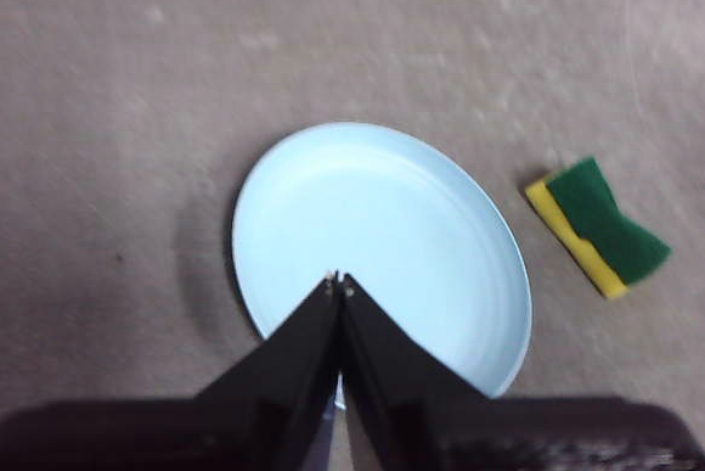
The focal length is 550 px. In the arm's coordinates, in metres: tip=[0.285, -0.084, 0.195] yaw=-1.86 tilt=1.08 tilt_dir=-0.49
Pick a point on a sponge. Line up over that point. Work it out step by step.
Sponge: pixel (597, 225)
Where the gripper would land: (206, 466)
Offset right in the picture ≈ 0.274 m
Offset up in the picture ≈ 0.185 m
Picture right, in the arm's axes = (cos(yaw), sin(yaw)) = (cos(-1.86), sin(-1.86)) = (-0.285, -0.958)
Picture up, in the arm's axes = (-sin(yaw), cos(yaw)) = (0.958, -0.285)
Move = offset right × picture right + offset up × picture up = 0.274 × (-0.285, -0.958) + 0.185 × (0.958, -0.285) = (0.099, -0.315) m
New position = tip + move = (0.285, -0.084) + (0.099, -0.315) = (0.384, -0.399) m
Length of the move = √(0.099² + (-0.315)²) = 0.330 m
Lined up before moving (within 0.02 m)? 0.330 ≥ 0.02, so no
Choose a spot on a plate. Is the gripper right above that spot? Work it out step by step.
Plate: pixel (382, 244)
Where the gripper would land: (206, 466)
Offset right in the picture ≈ 0.096 m
Offset up in the picture ≈ 0.141 m
Picture right, in the arm's axes = (cos(yaw), sin(yaw)) = (cos(-1.86), sin(-1.86)) = (-0.285, -0.958)
Picture up, in the arm's axes = (-sin(yaw), cos(yaw)) = (0.958, -0.285)
Move = offset right × picture right + offset up × picture up = 0.096 × (-0.285, -0.958) + 0.141 × (0.958, -0.285) = (0.108, -0.132) m
New position = tip + move = (0.285, -0.084) + (0.108, -0.132) = (0.393, -0.216) m
Length of the move = √(0.108² + (-0.132)²) = 0.171 m
Lined up (within 0.02 m)? 0.171 ≥ 0.02, so no
